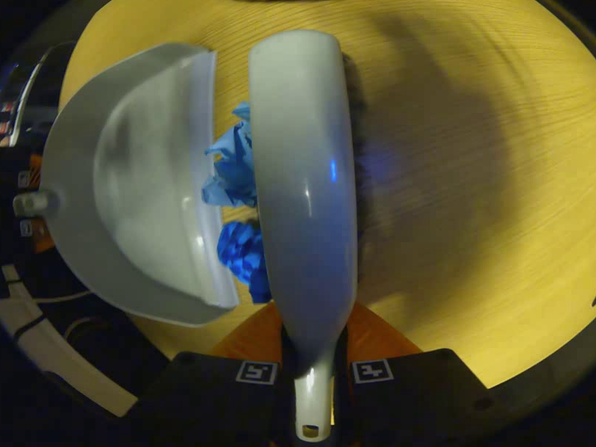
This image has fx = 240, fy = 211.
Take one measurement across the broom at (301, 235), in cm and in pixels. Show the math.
Actual size ~ 3.5 cm
Edge pixels: (262, 238), (356, 232)
Size in the image = sqrt((356 - 262)**2 + (238 - 232)**2) = 94 px
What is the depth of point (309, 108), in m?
0.07
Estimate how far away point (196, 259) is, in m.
0.16
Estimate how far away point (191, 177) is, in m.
0.14
